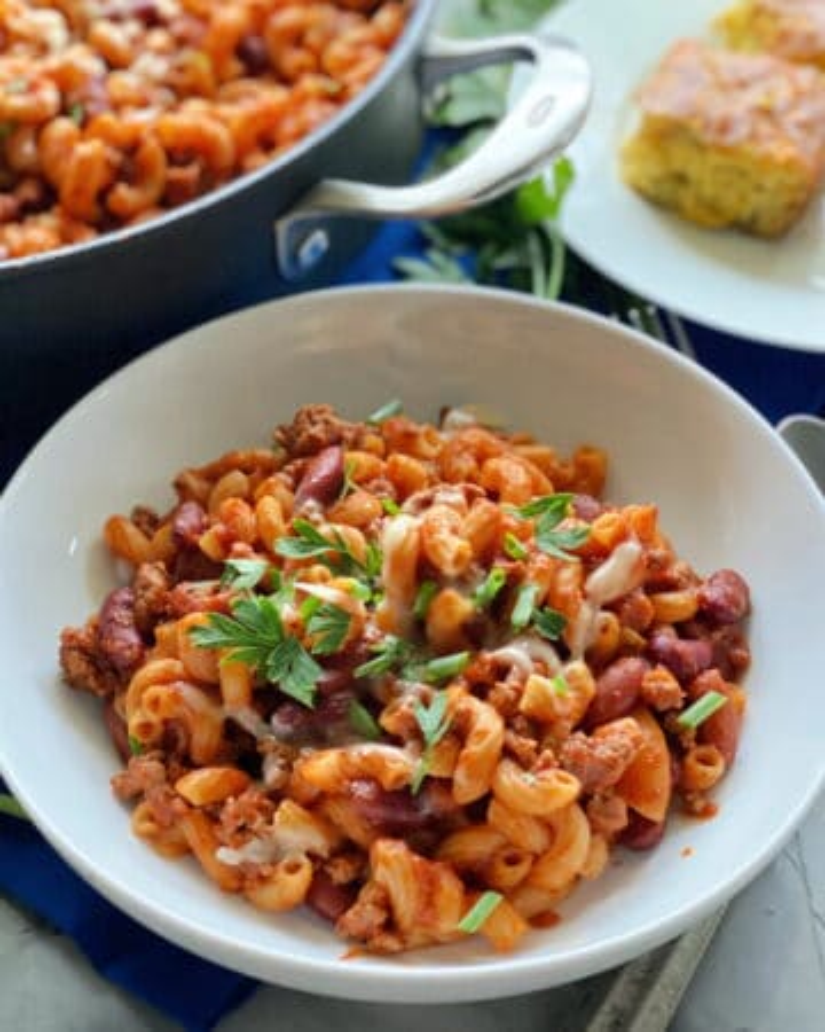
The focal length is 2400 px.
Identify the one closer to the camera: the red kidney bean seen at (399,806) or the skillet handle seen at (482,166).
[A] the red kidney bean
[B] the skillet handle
[A] the red kidney bean
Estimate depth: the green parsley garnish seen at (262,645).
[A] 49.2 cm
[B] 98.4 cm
[A] 49.2 cm
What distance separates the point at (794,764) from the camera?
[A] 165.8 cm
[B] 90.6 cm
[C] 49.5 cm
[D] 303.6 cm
[C] 49.5 cm
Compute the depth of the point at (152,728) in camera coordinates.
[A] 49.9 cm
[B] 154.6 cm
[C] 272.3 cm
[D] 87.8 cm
[A] 49.9 cm
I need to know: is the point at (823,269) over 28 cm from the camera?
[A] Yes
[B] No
[A] Yes
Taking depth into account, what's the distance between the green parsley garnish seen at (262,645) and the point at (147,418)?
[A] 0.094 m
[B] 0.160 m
[A] 0.094 m
